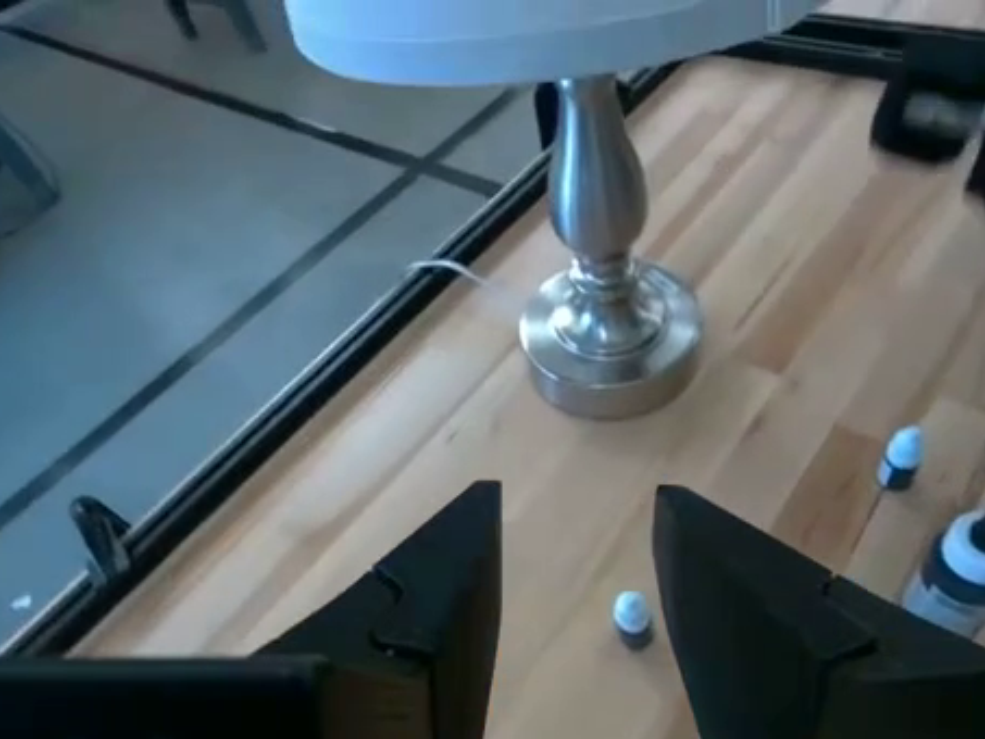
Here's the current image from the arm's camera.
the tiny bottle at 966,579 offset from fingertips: 6.9 inches right; 4.6 inches down; 6.0 inches forward
